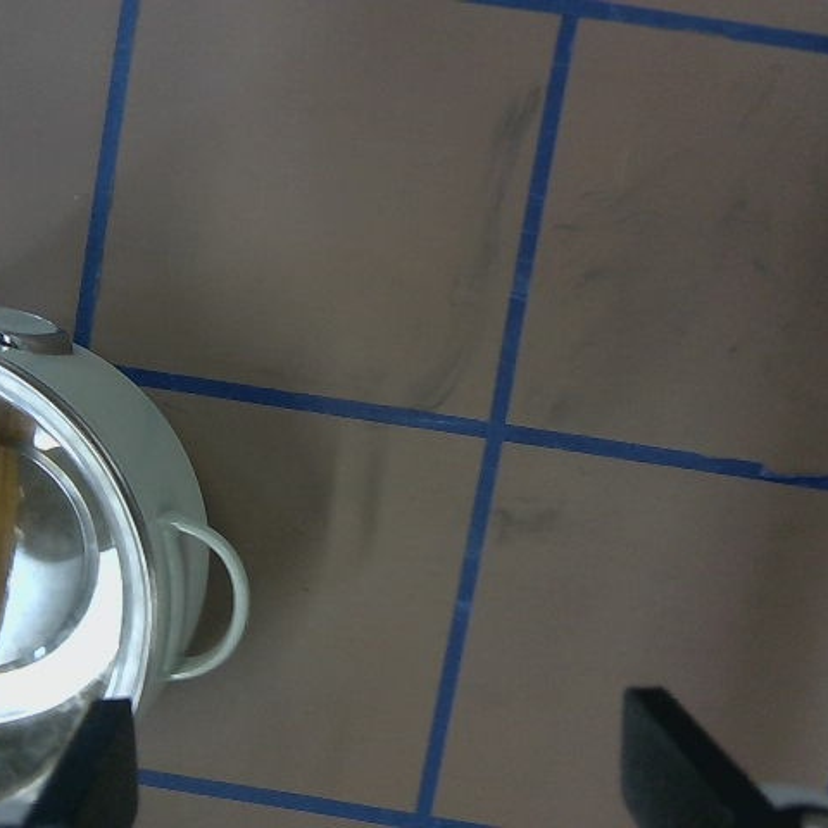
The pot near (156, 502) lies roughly eight inches from the fingertips.
